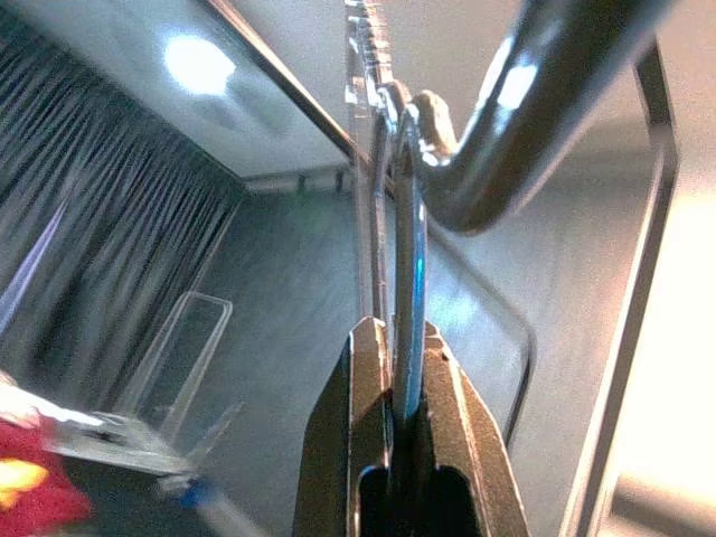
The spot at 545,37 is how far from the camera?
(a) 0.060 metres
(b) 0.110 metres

a

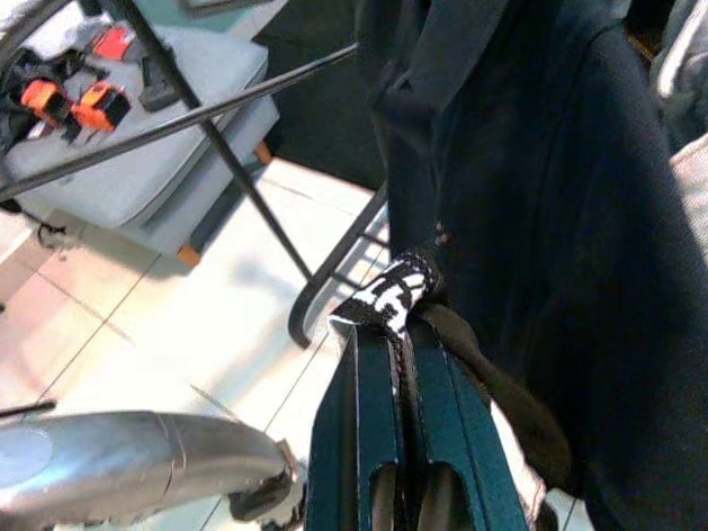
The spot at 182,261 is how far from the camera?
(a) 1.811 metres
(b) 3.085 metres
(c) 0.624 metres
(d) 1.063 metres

d

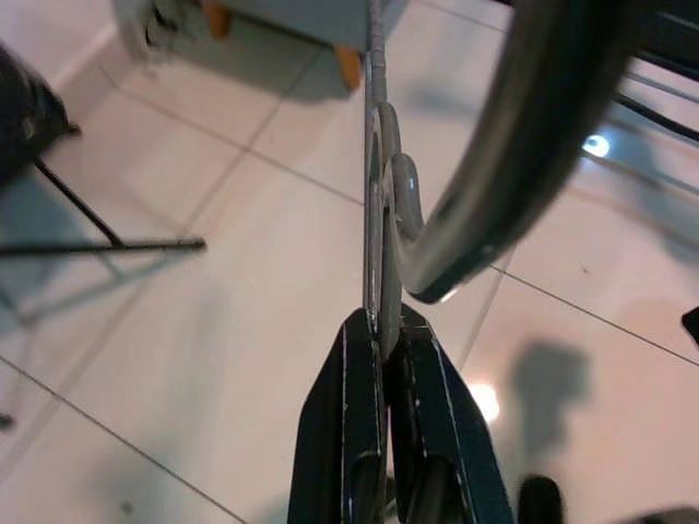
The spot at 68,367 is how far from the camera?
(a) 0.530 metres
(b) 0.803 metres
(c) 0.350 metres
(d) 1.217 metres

b

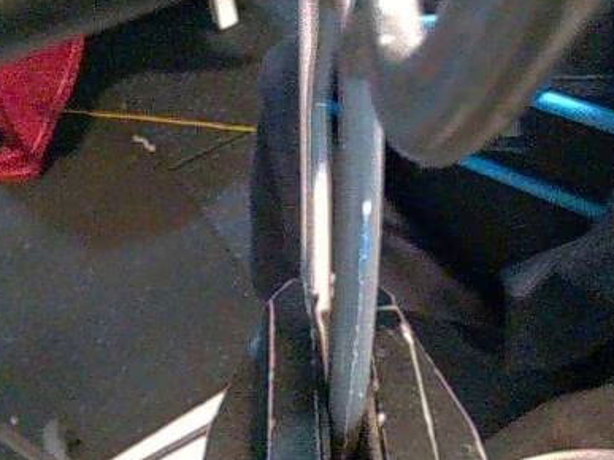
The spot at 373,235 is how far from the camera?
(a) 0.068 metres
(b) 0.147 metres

a

